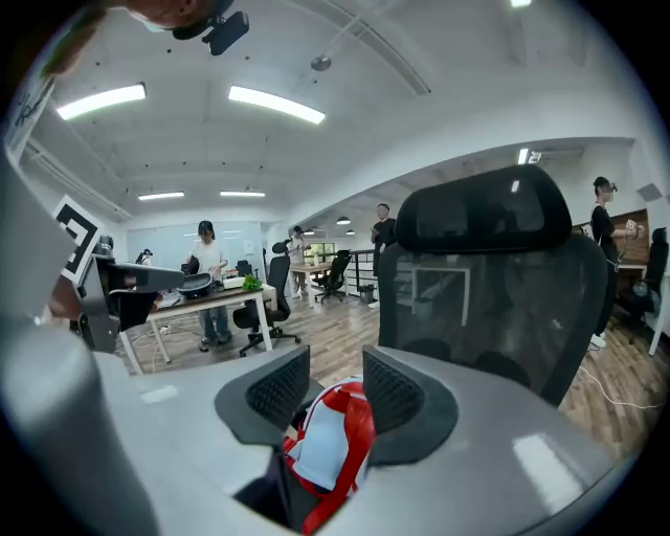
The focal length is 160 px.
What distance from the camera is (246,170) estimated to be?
151.47 inches

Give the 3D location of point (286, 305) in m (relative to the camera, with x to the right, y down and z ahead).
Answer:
(-0.529, 0.404, 1.642)

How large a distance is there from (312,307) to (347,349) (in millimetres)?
1530

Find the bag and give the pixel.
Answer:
(331, 446)

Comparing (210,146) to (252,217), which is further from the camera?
(252,217)

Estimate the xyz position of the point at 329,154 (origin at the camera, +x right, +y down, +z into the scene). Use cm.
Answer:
(-15.5, -286.4, 350.2)

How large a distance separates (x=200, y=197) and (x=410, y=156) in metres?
5.743

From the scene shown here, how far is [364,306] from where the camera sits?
9.258ft

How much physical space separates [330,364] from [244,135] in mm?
4339

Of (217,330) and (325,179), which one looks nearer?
(217,330)

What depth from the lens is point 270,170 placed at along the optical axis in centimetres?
411.9

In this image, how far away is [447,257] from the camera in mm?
322

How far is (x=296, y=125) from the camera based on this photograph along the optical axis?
253.1 cm

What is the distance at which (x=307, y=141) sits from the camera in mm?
3129

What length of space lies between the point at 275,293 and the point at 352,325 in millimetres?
1134

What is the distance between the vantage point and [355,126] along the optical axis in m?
2.674

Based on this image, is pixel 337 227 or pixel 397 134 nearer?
pixel 397 134

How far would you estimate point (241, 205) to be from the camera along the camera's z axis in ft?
15.509
